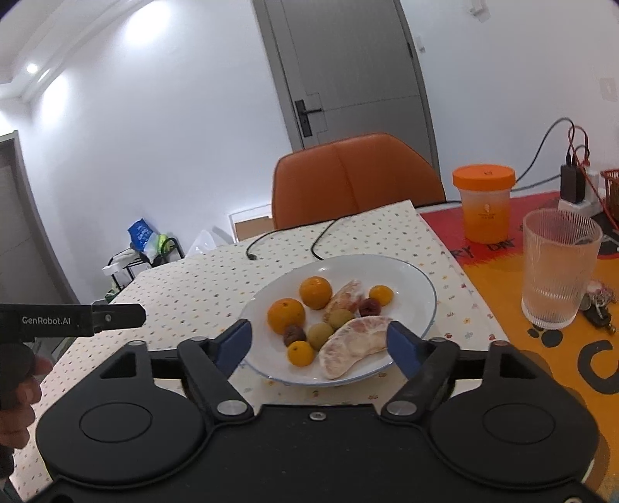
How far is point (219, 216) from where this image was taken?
6.209ft

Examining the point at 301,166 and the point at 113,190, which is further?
the point at 113,190

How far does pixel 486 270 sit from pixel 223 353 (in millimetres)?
351

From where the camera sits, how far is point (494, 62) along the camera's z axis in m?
0.72

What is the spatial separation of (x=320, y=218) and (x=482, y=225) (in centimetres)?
41.4

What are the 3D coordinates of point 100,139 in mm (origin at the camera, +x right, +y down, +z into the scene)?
(-1685, -900, 1627)

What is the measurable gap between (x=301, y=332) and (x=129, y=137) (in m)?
2.13

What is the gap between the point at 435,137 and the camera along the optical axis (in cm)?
159.6

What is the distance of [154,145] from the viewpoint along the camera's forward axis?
1.68m

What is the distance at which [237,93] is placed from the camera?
5.071ft

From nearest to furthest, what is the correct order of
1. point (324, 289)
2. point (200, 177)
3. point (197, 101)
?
point (324, 289) < point (197, 101) < point (200, 177)

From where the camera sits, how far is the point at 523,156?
2.588 feet

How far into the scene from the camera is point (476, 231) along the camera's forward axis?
1.299 ft

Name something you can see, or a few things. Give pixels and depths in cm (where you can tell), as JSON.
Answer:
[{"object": "ribbed glass", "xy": [559, 267]}, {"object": "white plate", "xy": [420, 288], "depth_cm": 28.8}]

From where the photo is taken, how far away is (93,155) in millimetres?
1678

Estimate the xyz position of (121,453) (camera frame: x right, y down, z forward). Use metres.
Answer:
(-0.036, 0.036, 0.034)

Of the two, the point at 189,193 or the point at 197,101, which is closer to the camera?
the point at 197,101
